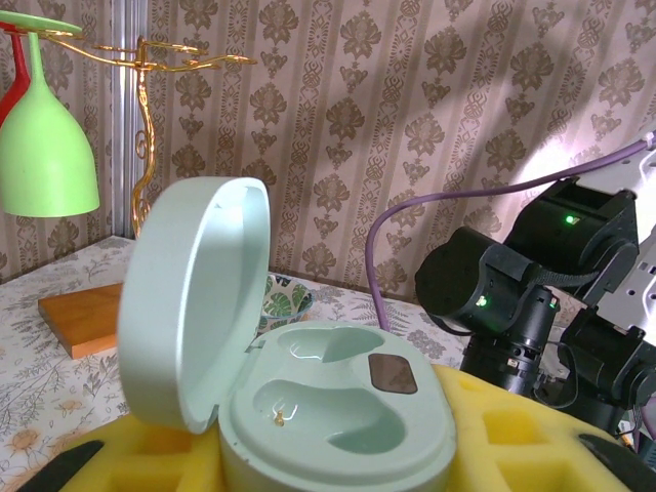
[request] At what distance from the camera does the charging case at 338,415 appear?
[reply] 7.0cm
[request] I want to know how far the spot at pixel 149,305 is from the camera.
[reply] 5.1cm
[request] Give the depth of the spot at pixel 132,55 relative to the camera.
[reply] 69.3cm
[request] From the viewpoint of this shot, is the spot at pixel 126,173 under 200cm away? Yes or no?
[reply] yes
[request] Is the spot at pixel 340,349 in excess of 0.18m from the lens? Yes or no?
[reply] no
